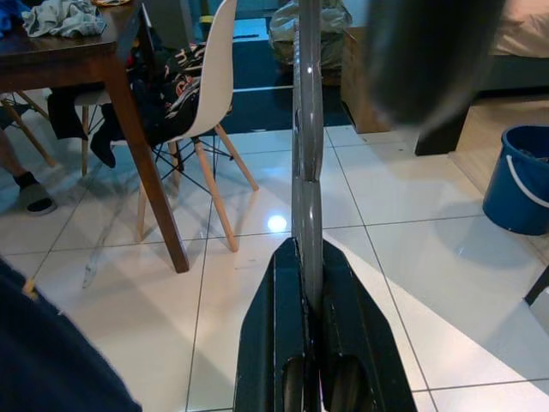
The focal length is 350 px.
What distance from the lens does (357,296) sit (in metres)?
0.08

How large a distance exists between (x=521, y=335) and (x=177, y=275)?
0.99 metres

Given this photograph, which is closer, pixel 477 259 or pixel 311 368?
pixel 311 368

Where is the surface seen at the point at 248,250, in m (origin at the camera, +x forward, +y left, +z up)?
(1.215, 0.085, -0.163)

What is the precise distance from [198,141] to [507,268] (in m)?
1.02

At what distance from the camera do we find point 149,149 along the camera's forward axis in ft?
2.95

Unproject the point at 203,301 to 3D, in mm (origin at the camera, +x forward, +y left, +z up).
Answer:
(1067, 209, -299)

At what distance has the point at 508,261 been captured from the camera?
1092mm

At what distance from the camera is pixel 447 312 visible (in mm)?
978

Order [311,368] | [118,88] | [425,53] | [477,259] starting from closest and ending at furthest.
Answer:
[311,368] < [425,53] < [118,88] < [477,259]

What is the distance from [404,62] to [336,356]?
0.296 feet

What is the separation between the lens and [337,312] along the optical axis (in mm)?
73

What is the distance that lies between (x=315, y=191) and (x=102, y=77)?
2.637ft

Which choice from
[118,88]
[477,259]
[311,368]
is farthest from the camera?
[477,259]

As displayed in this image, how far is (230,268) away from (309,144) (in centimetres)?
110.7

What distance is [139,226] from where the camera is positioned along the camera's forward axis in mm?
1274

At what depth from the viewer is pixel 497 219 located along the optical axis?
1.21 meters

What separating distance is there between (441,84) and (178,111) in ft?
2.90

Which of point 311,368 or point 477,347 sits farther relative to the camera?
point 477,347

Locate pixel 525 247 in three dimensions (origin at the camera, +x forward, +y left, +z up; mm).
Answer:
(1125, -807, -143)

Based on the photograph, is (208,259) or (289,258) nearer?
(289,258)

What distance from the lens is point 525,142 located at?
3.917ft

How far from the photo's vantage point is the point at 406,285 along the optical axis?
1059 millimetres
